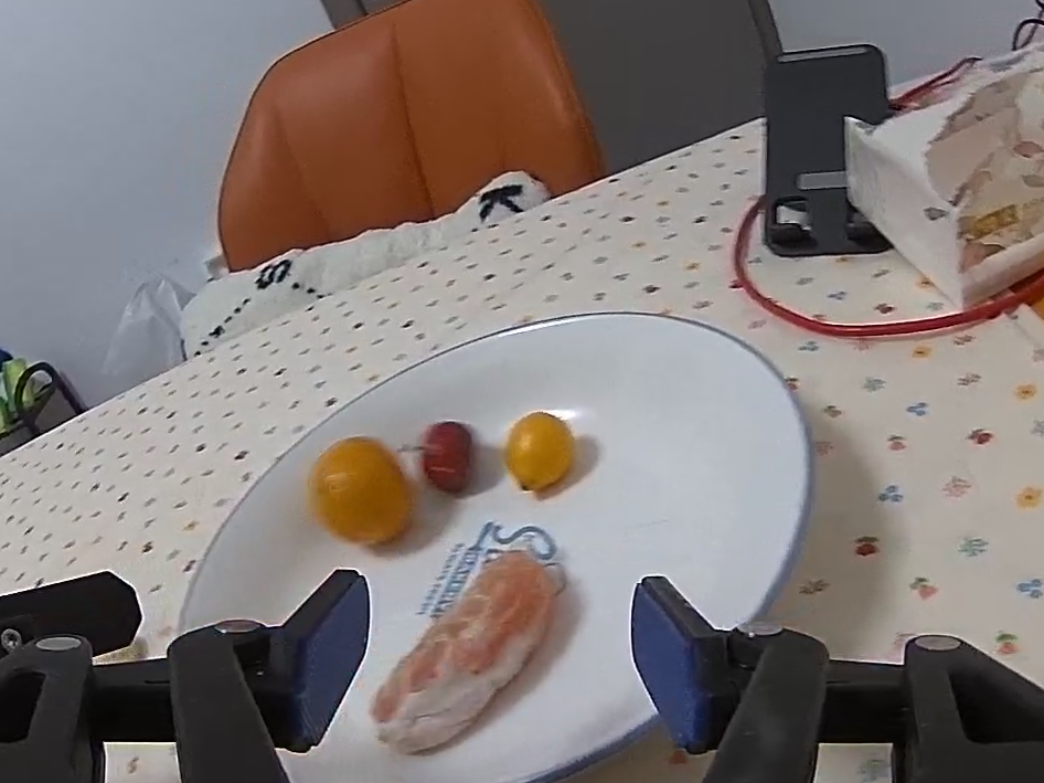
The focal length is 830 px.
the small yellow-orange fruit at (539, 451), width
Probably around 2.6 cm.
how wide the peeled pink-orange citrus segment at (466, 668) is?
2.7 cm
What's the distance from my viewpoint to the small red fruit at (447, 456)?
Depth: 30.2 cm.
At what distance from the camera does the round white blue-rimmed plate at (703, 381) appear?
Estimated at 26.9 cm.
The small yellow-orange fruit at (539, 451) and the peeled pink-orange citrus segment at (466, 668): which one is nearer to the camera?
Closer: the peeled pink-orange citrus segment
